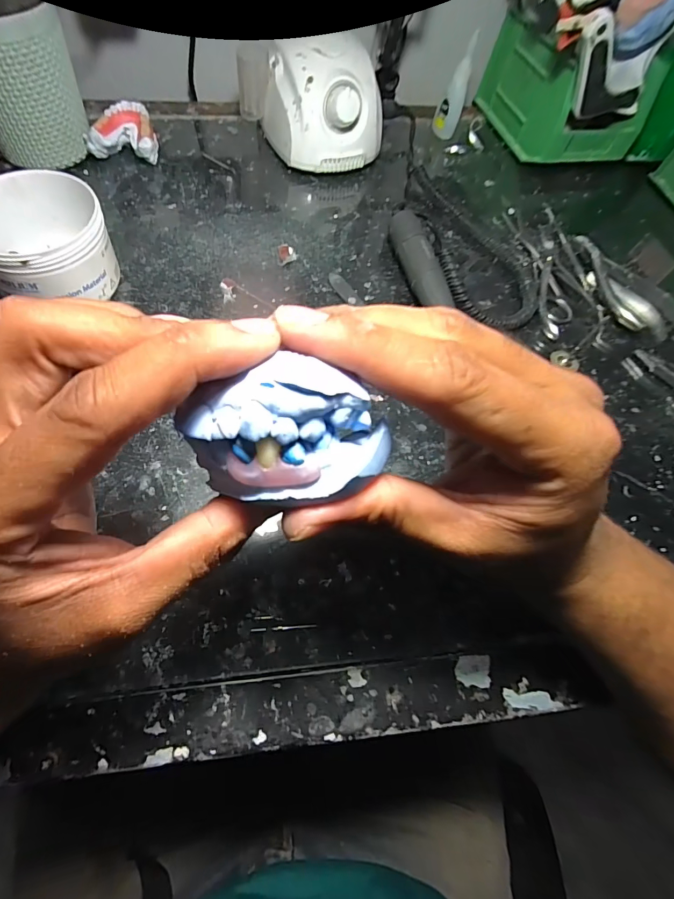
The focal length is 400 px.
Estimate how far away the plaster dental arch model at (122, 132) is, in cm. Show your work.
Edges: (85, 139), (157, 139)
Real size ≈ 7.3 cm
Size in the image = 157 - 85 = 72 px
Depth = focal length × real size / size in the image = 400 × 7.3 / 72 = 40.6 cm
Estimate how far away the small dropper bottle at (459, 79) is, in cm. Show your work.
Edges: (479, 29), (435, 135)
Real size ≈ 12.4 cm
Size in the image = √((479 - 435)² + (135 - 29)²) = 115 px
Depth = focal length × real size / size in the image = 400 × 12.4 / 115 = 43.1 cm
